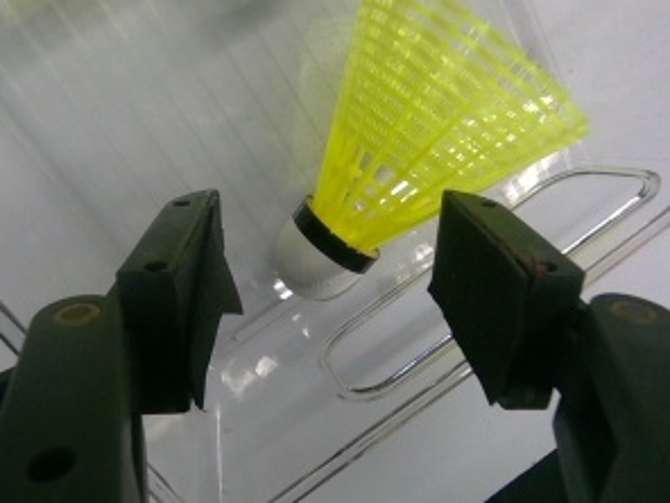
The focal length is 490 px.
How far is it from the point at (365, 159) over to the tray floor seen at (107, 105)? (Unit: m)
Answer: 0.074m.
which of the point at (259, 297) and the point at (415, 402) does the camera see from farther away
Answer: The point at (415, 402).
Tell me how far into the scene the tray floor seen at (107, 105) sits, measured from the camera. (Unit: m)
Answer: 0.134m.
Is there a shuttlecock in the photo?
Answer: Yes, there is a shuttlecock in the photo.
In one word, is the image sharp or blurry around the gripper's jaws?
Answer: Sharp
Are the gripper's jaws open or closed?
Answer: The gripper's jaws are open.
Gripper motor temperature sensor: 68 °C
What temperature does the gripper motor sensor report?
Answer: The gripper motor sensor reports 68 °C.
